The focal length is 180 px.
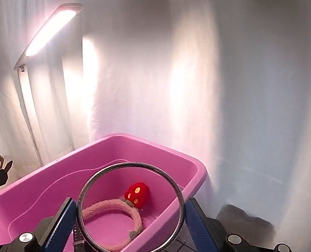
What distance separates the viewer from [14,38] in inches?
15.30

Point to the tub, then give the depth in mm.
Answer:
(144, 142), 397 mm

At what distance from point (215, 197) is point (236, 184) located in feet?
0.233

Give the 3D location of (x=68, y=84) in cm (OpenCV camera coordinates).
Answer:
(-24.7, -12.9, 48.7)

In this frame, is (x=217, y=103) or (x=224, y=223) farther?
(x=224, y=223)

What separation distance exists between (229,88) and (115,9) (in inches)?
10.88

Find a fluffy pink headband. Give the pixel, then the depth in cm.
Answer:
(111, 204), 41.6 cm

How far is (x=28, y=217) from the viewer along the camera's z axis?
0.885ft

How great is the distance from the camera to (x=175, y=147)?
0.398 meters

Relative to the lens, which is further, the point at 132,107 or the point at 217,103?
the point at 132,107

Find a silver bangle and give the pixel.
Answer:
(129, 164)

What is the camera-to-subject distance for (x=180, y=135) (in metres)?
0.372

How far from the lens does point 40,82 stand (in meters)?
0.473

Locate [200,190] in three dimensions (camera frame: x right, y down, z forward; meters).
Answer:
(0.085, 0.116, 0.319)

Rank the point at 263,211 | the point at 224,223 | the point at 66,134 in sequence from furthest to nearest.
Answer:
1. the point at 66,134
2. the point at 224,223
3. the point at 263,211

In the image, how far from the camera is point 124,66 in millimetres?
384

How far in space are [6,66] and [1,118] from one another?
0.546 feet

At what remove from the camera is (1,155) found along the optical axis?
18.52 inches

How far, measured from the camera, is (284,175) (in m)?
0.266

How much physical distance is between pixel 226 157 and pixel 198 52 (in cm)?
15.6
